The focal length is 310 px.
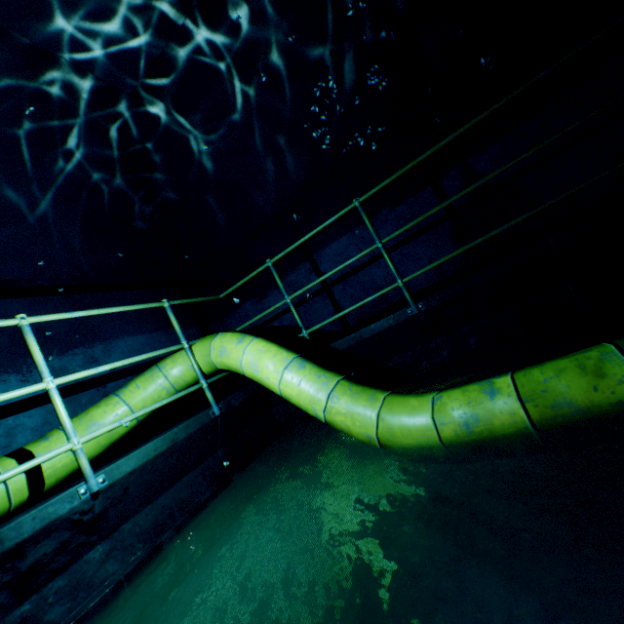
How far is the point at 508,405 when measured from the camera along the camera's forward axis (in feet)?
5.60

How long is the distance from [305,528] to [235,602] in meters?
0.56

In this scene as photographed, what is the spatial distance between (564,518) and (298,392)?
1.80 m

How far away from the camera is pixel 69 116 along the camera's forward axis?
358 cm

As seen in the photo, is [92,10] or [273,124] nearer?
[92,10]

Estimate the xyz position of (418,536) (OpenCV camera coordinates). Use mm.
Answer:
(477, 1004, 1394)

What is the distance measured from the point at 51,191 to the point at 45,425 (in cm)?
270

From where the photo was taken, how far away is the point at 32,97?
10.6ft

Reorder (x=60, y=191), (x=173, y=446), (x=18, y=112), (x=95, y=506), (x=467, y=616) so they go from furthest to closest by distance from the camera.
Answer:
(x=60, y=191)
(x=18, y=112)
(x=173, y=446)
(x=95, y=506)
(x=467, y=616)

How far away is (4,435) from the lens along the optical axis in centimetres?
292

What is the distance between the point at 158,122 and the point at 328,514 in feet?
16.4

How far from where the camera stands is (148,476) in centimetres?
254

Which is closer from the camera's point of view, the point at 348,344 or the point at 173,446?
the point at 173,446

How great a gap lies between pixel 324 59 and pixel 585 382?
4.46m

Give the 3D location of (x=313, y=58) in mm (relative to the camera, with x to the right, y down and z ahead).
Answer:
(18, -3199, 3945)

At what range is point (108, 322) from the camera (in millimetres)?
4199

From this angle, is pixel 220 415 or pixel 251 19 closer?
pixel 220 415

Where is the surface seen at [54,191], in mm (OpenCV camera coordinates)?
(-3119, -1456, 3773)

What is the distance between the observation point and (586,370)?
155 centimetres

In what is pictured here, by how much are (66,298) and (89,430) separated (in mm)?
1948

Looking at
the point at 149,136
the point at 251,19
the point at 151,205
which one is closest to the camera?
the point at 251,19

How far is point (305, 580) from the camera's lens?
1684 mm

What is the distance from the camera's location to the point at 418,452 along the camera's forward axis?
208cm
